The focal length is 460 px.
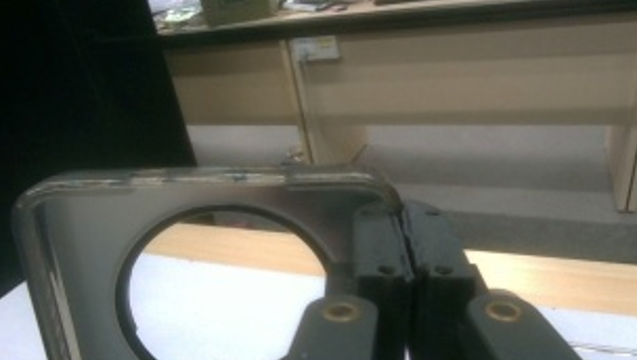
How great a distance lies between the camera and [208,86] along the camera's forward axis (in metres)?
1.96

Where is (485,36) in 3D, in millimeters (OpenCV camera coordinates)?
(540, -463, 1458)

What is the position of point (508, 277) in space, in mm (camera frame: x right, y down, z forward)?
(189, 97, 436)

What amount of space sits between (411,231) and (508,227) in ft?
5.33

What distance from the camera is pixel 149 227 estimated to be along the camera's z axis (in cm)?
13.7

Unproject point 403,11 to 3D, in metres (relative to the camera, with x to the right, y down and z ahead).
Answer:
(0.271, -0.532, 1.452)

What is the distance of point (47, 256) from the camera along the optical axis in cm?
13.6

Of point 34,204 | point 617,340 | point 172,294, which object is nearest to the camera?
point 34,204

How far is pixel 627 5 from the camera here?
3.966ft

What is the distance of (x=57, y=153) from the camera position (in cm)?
136.5

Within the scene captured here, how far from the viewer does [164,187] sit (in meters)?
0.13

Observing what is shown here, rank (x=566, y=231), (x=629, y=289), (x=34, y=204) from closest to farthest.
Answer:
1. (x=34, y=204)
2. (x=629, y=289)
3. (x=566, y=231)

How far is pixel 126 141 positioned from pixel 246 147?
3.800 ft

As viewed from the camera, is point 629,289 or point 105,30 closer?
point 629,289

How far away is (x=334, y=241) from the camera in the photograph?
0.438 ft

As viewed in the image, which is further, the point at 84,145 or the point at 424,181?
the point at 424,181

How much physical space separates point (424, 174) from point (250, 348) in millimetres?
1711

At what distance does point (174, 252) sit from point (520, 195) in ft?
4.92

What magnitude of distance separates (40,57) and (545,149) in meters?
1.96

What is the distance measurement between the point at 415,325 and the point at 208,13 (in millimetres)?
1833

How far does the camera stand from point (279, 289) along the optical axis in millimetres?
474

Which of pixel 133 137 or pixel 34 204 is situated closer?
pixel 34 204

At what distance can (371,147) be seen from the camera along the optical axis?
237.1cm
